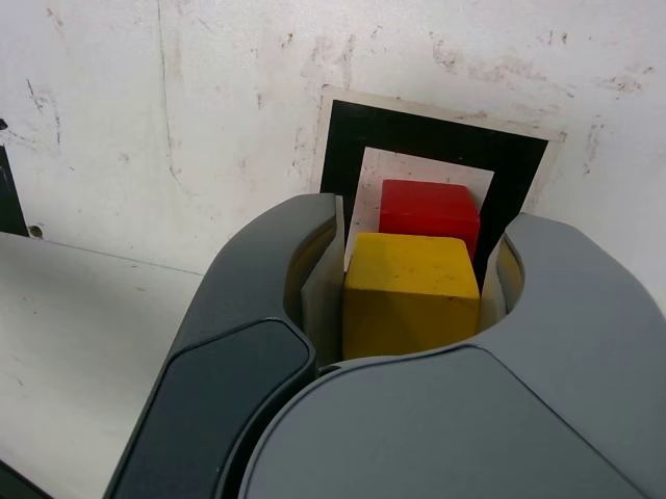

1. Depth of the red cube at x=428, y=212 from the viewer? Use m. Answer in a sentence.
That's 0.165 m.
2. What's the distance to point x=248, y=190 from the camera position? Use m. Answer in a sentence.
It's 0.210 m away.
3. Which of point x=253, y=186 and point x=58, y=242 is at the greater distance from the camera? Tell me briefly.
Point x=58, y=242, I'd say.
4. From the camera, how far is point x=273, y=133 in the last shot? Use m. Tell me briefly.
Around 0.194 m.
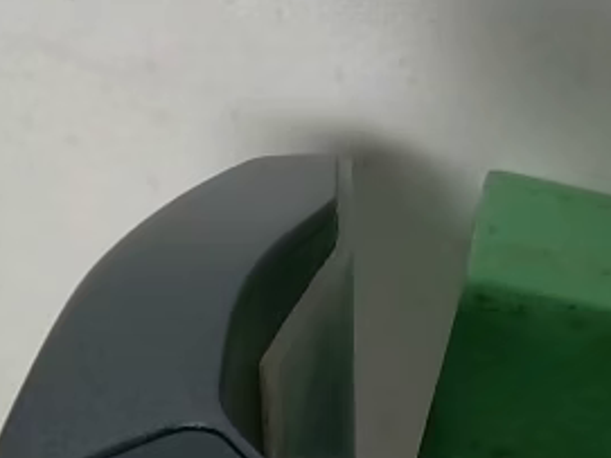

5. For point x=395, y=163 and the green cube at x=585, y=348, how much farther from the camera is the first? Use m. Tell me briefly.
About 0.043 m further away.
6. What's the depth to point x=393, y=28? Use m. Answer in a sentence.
The depth is 0.151 m.
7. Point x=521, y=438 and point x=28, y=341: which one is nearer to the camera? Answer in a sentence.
Pretty sure it's point x=521, y=438.
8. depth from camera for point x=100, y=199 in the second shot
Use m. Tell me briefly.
Somewhere near 0.181 m.
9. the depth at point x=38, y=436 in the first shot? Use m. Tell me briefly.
Estimated at 0.348 m.
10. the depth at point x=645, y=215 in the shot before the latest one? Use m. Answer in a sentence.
Point x=645, y=215 in the shot before the latest one sits about 0.188 m away.
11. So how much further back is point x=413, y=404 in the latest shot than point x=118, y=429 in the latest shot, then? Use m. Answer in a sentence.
My estimate is 0.106 m.
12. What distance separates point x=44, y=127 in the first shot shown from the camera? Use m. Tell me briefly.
Looks like 0.208 m.
